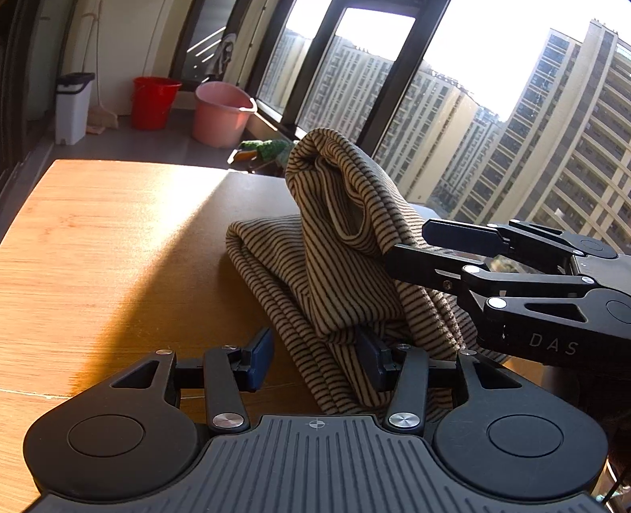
Query: Along the optical axis, what's the offset from the spot at <515, 164> to the spot at <248, 92>? A rough figure will do. Reply in plain English.
Result: The spot at <248, 92> sits 4 feet further back.
